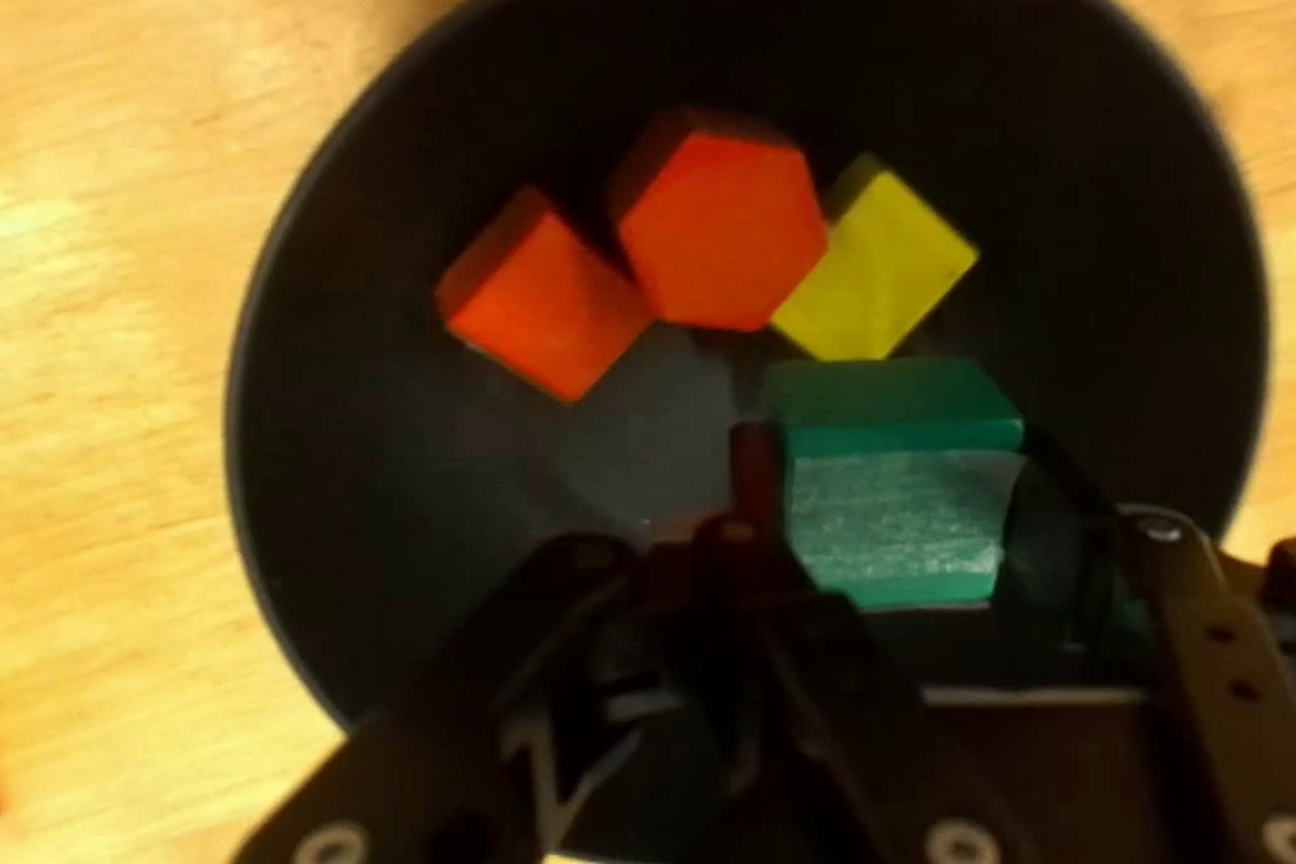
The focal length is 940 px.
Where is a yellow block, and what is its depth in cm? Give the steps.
Pixel: (879, 269)
Opposite edges: (795, 344), (924, 202)
Size in pixels = √((924 − 795)² + (344 − 202)²) = 192 px
Physical size ≈ 3.7 cm
Distance from the camera = focal length × physical size ÷ size in pixels = 940 × 3.7 ÷ 192 = 18.1 cm
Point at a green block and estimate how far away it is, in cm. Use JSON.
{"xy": [904, 524], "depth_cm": 15.9}
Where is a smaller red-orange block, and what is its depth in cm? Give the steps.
Pixel: (548, 306)
Opposite edges: (474, 242), (606, 368)
Size in pixels = √((606 − 474)² + (368 − 242)²) = 182 px
Physical size ≈ 3.3 cm
Distance from the camera = focal length × physical size ÷ size in pixels = 940 × 3.3 ÷ 182 = 17.0 cm
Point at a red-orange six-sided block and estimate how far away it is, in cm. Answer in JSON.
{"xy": [721, 231], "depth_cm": 16.4}
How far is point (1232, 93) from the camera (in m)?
0.208
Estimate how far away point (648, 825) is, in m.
0.187
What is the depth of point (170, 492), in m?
0.205
